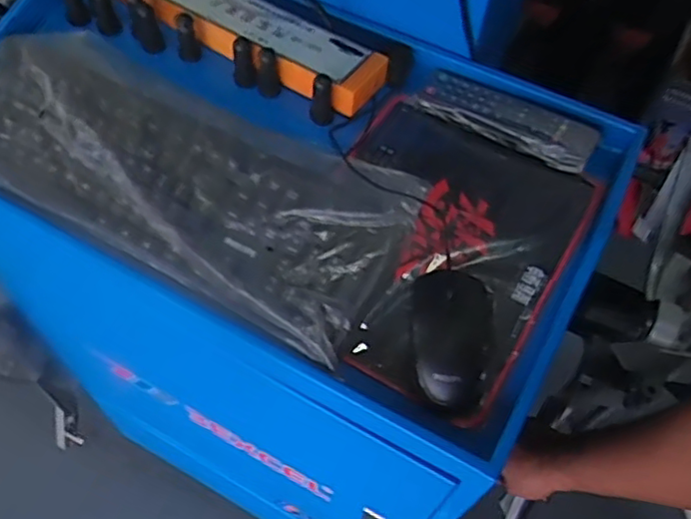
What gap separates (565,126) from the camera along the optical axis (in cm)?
55.6

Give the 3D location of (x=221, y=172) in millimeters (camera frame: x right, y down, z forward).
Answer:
(-107, -75, 543)

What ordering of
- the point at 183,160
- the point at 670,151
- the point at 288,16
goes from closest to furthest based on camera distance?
the point at 183,160, the point at 288,16, the point at 670,151

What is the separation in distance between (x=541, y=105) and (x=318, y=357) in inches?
12.05

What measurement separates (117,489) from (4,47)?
3.156 ft

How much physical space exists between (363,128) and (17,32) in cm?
35.4

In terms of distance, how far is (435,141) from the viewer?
57.3 cm

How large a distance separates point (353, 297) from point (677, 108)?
1320 millimetres

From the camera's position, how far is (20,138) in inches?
22.53

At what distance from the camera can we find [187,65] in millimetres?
609

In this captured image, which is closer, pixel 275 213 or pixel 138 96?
pixel 275 213

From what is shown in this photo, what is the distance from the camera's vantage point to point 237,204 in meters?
0.533

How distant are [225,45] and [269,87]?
0.063m

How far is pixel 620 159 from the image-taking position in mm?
581

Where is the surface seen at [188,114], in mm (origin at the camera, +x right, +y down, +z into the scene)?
(-144, -133, 574)

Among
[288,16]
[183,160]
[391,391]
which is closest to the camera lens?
[391,391]

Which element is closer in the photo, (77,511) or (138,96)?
(138,96)

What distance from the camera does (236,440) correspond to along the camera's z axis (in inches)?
29.54

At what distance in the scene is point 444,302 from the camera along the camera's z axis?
0.500 meters

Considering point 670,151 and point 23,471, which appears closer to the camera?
point 23,471

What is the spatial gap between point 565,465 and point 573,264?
0.243 meters

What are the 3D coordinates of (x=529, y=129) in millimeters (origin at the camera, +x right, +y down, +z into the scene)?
(162, -115, 553)

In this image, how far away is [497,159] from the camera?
0.559 meters
